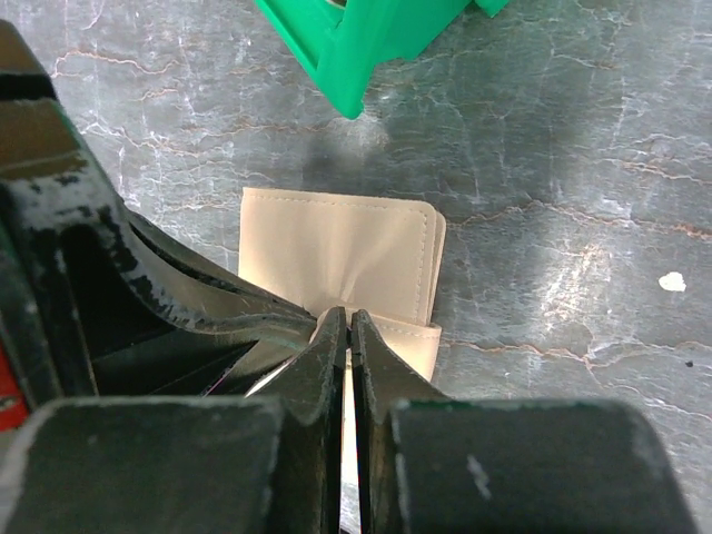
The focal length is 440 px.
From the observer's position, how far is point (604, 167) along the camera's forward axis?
0.137 meters

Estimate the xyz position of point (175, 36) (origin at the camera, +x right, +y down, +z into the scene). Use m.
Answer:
(-0.076, -0.098, 0.182)

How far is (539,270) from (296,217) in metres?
0.086

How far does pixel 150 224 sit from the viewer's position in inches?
4.04

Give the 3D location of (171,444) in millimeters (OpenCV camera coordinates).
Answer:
(-14, 13, 32)

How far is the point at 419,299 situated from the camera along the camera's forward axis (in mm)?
148

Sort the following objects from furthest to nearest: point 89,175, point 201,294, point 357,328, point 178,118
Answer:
point 178,118
point 357,328
point 201,294
point 89,175

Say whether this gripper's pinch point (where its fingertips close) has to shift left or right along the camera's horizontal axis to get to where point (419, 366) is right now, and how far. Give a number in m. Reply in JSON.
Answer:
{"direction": "right", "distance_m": 0.025}

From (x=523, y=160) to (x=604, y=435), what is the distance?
0.420 ft

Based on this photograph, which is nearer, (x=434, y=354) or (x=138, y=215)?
(x=138, y=215)

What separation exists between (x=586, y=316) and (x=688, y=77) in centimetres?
7.7

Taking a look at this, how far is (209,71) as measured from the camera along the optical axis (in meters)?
0.179

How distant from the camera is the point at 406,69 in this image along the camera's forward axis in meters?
0.153

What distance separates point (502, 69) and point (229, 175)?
4.43 inches

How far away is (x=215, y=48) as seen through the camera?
0.177 m

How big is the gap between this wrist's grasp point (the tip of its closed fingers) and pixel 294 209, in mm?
44

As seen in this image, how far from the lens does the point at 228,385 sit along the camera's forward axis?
0.130 meters

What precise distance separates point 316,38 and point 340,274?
75 mm

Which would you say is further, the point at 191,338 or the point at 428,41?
the point at 428,41

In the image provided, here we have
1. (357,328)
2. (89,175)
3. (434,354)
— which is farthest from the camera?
(434,354)

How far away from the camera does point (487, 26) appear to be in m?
0.142

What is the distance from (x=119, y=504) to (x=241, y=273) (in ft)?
0.472

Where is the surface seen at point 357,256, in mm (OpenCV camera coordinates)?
(1, -4, 151)

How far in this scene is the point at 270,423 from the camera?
0.034 metres

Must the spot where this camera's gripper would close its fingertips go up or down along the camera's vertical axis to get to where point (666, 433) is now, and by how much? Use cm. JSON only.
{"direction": "down", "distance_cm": 3.7}

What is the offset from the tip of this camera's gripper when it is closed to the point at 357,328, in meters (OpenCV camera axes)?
(0.003, 0.000, -0.025)
